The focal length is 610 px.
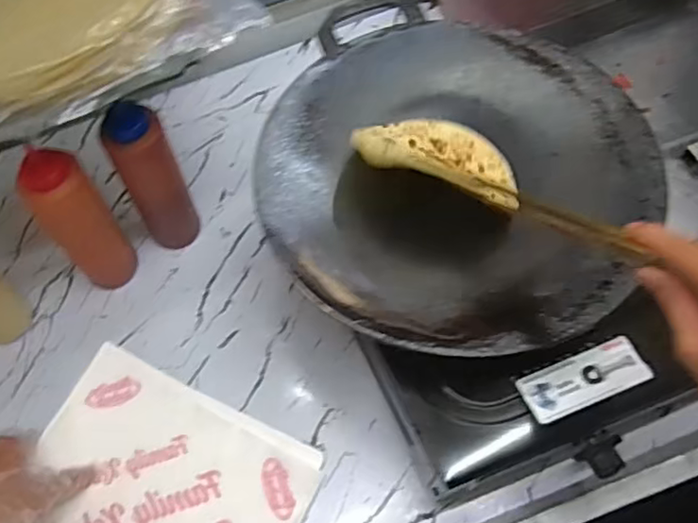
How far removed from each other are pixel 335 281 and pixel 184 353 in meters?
0.208

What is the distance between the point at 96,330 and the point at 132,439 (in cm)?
13.1

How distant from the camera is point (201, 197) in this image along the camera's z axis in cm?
70.3

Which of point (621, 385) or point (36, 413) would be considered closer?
point (621, 385)

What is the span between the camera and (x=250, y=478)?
0.552 meters

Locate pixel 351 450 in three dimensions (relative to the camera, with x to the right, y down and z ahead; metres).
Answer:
(0.000, 0.176, 0.570)

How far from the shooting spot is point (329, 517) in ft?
1.771

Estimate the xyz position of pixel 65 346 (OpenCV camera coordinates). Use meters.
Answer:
(-0.305, 0.092, 0.623)

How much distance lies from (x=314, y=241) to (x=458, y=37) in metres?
0.250

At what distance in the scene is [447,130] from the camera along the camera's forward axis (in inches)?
22.82

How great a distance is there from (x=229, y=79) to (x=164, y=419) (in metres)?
0.450

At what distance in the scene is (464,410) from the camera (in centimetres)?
51.5

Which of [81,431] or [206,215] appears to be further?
[206,215]

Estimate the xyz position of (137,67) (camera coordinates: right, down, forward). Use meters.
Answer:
(-0.154, -0.140, 0.430)

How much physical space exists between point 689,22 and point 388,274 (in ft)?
1.705

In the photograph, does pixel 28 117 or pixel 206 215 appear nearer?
pixel 28 117

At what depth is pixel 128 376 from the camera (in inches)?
23.43

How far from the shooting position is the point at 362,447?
572 millimetres

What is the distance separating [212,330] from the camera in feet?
2.054

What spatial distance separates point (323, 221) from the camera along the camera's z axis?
53.9 cm

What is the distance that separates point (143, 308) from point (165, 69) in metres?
0.290

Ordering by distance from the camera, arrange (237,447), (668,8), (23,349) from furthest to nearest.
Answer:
(668,8)
(23,349)
(237,447)

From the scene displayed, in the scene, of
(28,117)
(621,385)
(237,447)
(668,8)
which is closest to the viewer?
(28,117)
